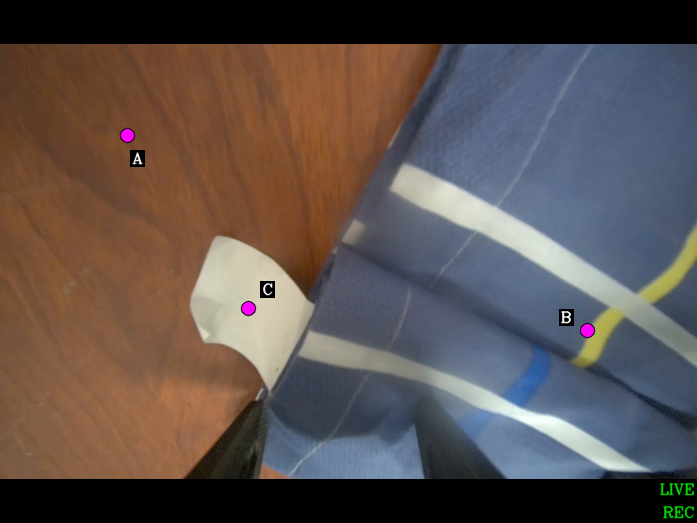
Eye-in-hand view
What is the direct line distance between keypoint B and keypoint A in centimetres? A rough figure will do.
17cm
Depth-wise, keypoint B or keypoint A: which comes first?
Keypoint A
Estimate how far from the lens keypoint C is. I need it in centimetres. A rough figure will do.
9cm
